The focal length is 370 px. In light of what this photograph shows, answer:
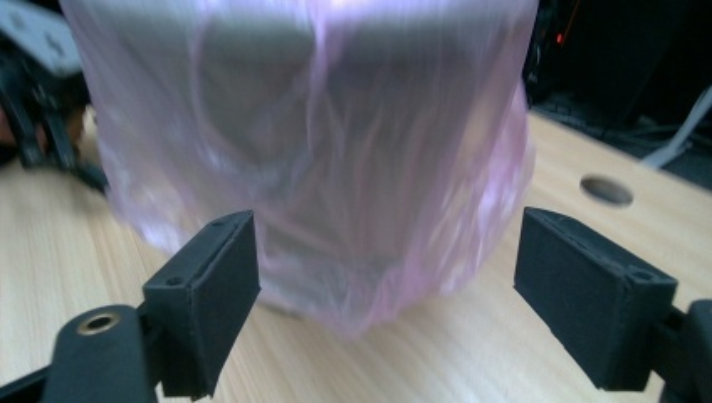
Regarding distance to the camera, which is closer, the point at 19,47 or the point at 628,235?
the point at 19,47

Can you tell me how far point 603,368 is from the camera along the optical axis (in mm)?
68

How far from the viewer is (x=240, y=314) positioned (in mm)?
84

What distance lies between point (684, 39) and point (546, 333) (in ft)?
5.294

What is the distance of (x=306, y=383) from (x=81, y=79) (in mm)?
297

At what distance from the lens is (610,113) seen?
1.568m

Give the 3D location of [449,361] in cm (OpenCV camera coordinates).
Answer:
(6.0, 10.3, 23.4)

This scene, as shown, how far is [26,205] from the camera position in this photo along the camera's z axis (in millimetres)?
326

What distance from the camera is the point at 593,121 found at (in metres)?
1.764

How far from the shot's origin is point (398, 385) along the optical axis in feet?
0.728

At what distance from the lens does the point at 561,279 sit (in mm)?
80

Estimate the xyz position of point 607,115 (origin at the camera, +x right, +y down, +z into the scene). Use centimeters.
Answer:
(110.5, -37.9, 159.0)

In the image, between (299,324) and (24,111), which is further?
(24,111)

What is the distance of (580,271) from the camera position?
7.4 centimetres

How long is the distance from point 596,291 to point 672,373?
0.052 feet

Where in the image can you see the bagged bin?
(319, 168)

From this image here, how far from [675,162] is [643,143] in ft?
0.467

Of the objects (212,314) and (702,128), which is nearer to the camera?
(212,314)
